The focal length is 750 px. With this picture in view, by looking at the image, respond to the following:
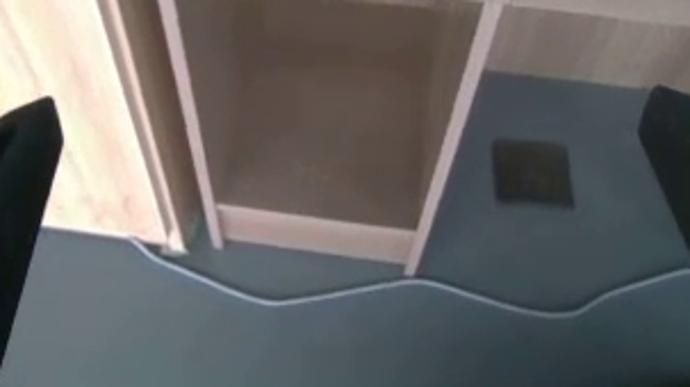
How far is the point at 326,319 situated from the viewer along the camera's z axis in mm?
1093

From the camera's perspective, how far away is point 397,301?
111.4cm

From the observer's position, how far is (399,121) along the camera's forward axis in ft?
3.637

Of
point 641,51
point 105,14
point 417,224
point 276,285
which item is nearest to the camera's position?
point 105,14

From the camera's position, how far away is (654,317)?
3.715ft

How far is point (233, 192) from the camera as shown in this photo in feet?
3.372

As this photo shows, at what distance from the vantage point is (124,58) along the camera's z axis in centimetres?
72.1

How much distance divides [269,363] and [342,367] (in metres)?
0.098

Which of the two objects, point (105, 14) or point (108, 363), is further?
point (108, 363)

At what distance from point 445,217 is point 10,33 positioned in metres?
0.709

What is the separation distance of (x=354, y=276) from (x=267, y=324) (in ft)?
0.472

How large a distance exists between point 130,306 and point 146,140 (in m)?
0.336

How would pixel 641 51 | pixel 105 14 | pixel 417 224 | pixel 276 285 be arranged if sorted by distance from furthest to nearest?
pixel 641 51 > pixel 276 285 > pixel 417 224 > pixel 105 14

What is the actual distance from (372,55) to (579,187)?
0.383 meters

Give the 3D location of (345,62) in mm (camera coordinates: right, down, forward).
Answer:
(1, -197, 1160)

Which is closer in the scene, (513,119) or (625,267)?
(625,267)

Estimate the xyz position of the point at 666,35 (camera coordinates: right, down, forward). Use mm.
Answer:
(488, -242, 1207)

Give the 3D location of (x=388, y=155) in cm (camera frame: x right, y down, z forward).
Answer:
(6.0, -5.2, 107.8)

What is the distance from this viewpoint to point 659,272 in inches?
45.96

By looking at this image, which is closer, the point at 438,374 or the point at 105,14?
the point at 105,14

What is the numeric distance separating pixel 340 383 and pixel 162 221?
1.047ft

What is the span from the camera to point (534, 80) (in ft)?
4.365

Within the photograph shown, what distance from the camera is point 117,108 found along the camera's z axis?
772mm
